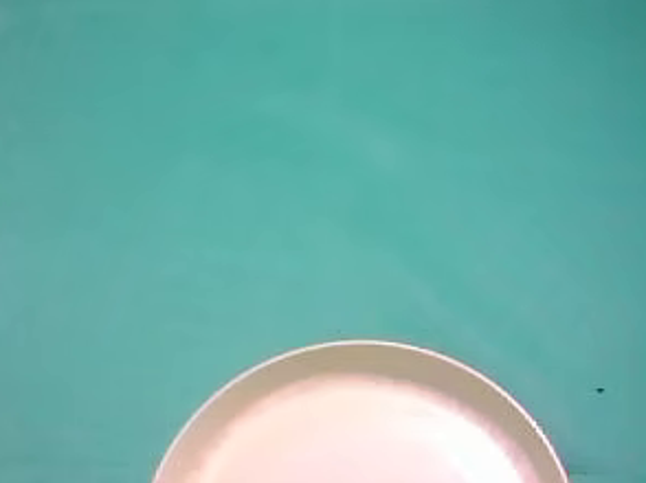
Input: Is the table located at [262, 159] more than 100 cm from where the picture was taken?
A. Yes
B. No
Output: B
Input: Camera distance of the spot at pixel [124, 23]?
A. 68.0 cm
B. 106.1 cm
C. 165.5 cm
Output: A
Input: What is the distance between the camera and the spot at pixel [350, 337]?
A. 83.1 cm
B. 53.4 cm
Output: B
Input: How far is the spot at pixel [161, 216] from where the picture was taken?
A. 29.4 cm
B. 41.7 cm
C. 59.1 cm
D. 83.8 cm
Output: C
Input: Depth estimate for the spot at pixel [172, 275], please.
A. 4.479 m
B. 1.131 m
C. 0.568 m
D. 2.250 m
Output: C
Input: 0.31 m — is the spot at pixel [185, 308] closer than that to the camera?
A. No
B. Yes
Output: A
